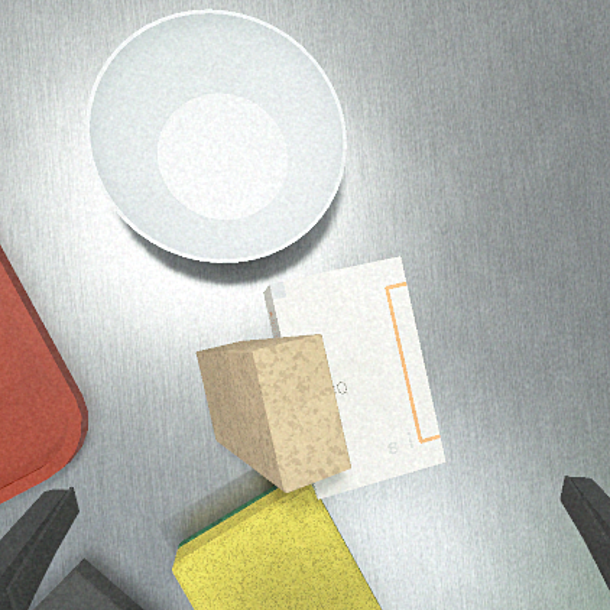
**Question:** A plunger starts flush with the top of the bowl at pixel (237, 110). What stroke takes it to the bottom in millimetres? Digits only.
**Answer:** 29

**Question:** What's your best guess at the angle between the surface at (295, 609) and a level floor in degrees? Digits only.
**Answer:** 0

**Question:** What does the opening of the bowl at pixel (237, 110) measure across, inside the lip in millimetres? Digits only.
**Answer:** 108

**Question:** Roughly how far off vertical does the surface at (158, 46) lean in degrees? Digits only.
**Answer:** 33

